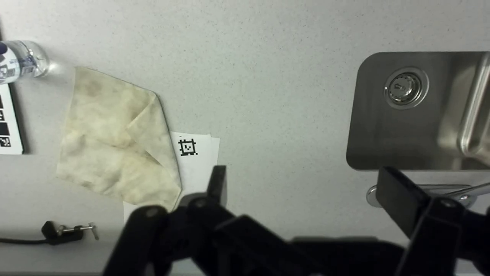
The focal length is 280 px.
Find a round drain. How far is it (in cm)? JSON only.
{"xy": [407, 82], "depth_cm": 75.5}
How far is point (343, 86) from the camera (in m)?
0.590
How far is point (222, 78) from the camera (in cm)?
58.9
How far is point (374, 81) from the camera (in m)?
0.744
